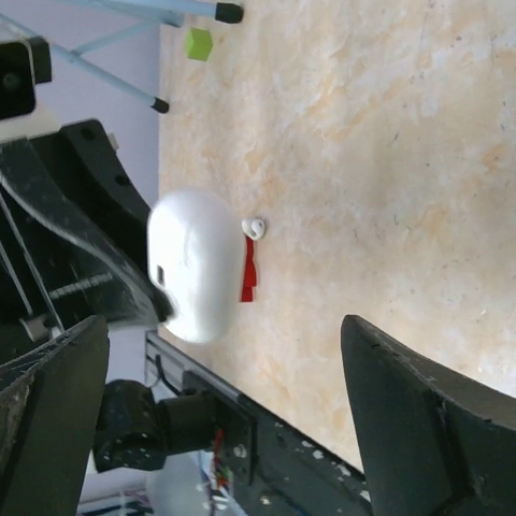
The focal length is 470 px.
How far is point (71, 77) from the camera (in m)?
0.735
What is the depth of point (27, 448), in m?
0.088
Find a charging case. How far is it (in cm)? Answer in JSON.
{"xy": [196, 262], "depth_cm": 16.3}
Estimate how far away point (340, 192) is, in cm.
34.8
